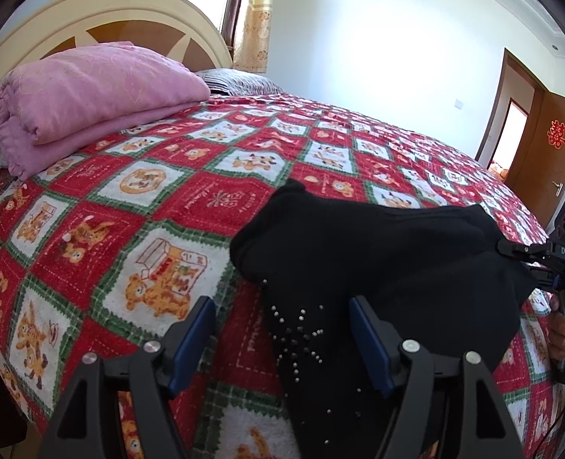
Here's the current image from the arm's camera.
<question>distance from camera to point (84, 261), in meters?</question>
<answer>around 0.125 m</answer>
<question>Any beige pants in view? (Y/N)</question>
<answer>N</answer>
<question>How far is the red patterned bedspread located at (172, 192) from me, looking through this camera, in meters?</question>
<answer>around 0.199 m</answer>
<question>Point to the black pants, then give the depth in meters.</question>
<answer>(363, 254), 0.130 m</answer>
